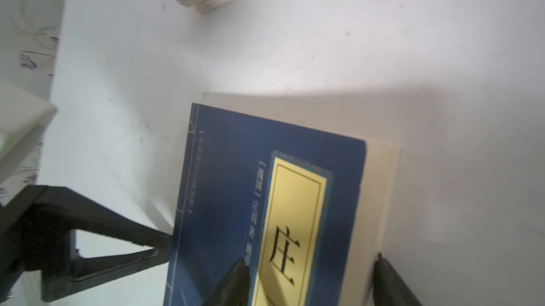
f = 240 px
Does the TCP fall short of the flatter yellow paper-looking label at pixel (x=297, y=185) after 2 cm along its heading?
nope
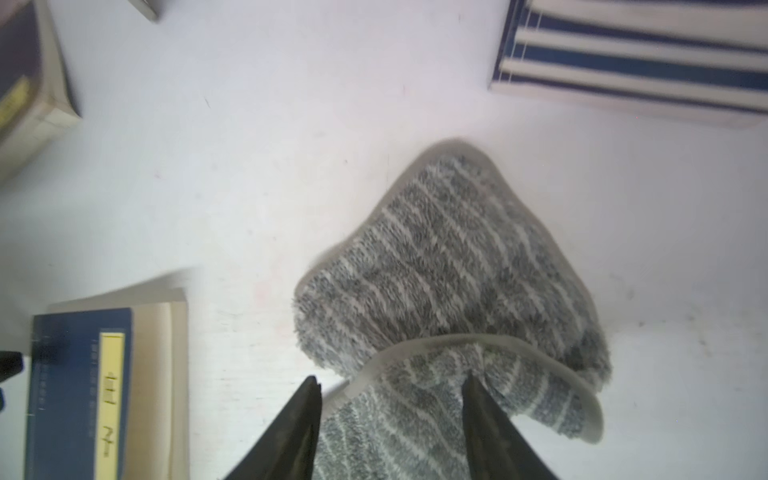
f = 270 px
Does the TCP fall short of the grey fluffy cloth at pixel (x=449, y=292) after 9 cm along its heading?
nope
